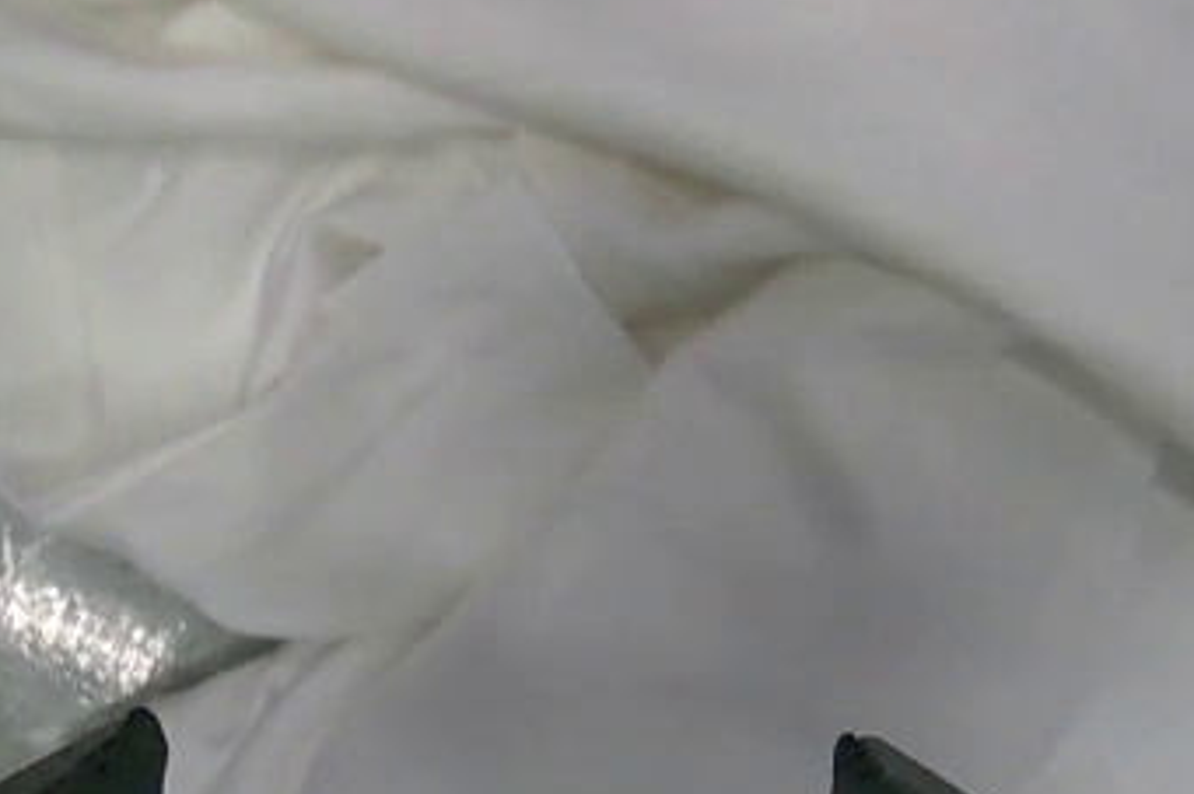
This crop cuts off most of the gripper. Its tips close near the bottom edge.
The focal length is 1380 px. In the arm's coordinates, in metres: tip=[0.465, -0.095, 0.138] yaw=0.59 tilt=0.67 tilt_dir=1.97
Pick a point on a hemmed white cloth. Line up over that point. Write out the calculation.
Hemmed white cloth: at (768, 484)
Going straight down, the gripper lands at: (444, 591)
Offset right in the image ≈ 0.052 m
Offset up in the image ≈ 0.018 m
Image right, in the arm's axes = (cos(yaw), sin(yaw)) = (cos(0.59), sin(0.59)) = (0.831, 0.556)
Image up, in the arm's axes = (-sin(yaw), cos(yaw)) = (-0.556, 0.831)
Move = offset right × image right + offset up × image up = 0.052 × (0.831, 0.556) + 0.018 × (-0.556, 0.831) = (0.033, 0.044) m
Goal = tip + move = (0.465, -0.095) + (0.033, 0.044) = (0.498, -0.051) m
Distance to move = √(0.033² + 0.044²) = 0.055 m
Lined up to begin with (within 0.02 m)? 0.055 ≥ 0.02, so no
